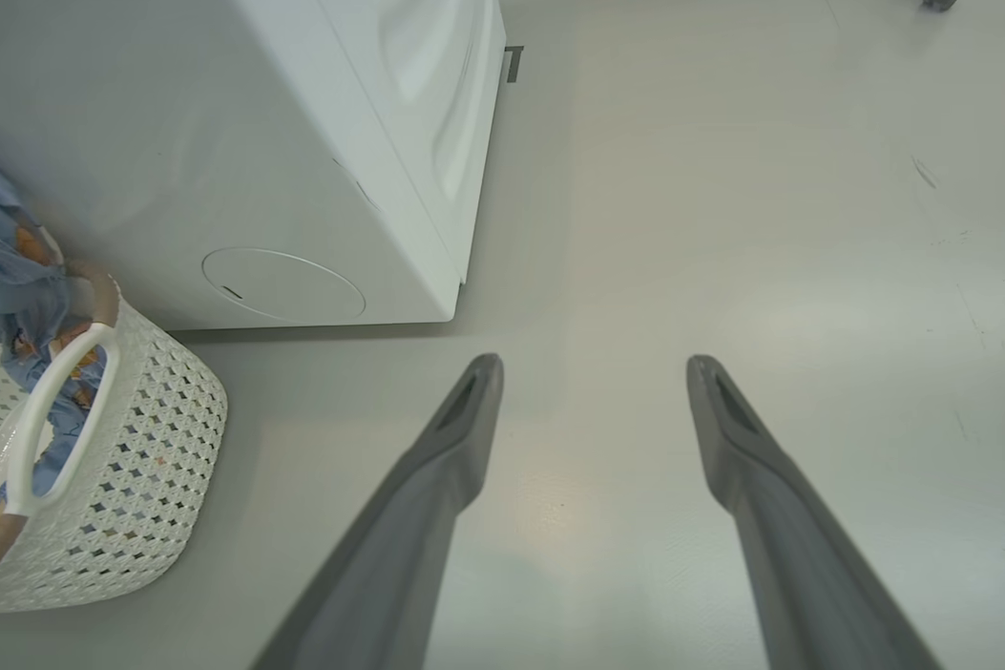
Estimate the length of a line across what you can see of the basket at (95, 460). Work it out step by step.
Real span ~ 21.7 cm
Opposite edges: (95, 270), (95, 600)
Span in the image = 600 - 270 = 330 px
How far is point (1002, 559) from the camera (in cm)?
30.1
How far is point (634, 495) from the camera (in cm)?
34.9
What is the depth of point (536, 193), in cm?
51.7
